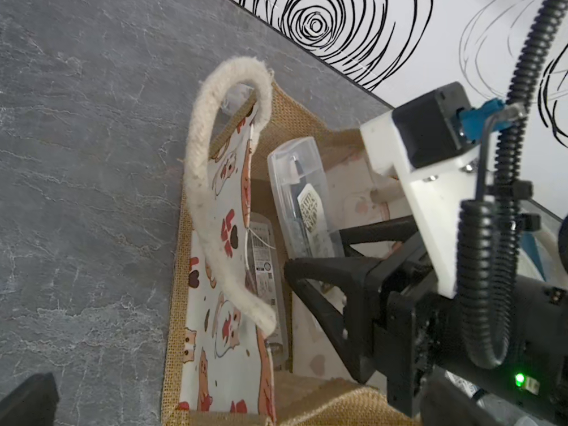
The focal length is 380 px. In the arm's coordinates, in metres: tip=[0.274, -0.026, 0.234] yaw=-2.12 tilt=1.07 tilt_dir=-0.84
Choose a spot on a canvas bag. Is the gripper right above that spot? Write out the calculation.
Canvas bag: at (315, 405)
Going straight down, the gripper lands at: (91, 401)
Error right in the picture ≈ 0.086 m
Error up in the picture ≈ -0.003 m
Picture right, in the arm's axes = (cos(yaw), sin(yaw)) = (cos(-2.12), sin(-2.12)) = (-0.522, -0.853)
Picture up, in the arm's axes = (-sin(yaw), cos(yaw)) = (0.853, -0.522)
Move = error right × picture right + error up × picture up = 0.086 × (-0.522, -0.853) + (-0.003) × (0.853, -0.522) = (-0.047, -0.072) m
Goal = tip + move = (0.274, -0.026) + (-0.047, -0.072) = (0.227, -0.098) m
Length of the move = √((-0.047)² + (-0.072)²) = 0.086 m
Lined up (within 0.02 m)? 0.086 ≥ 0.02, so no
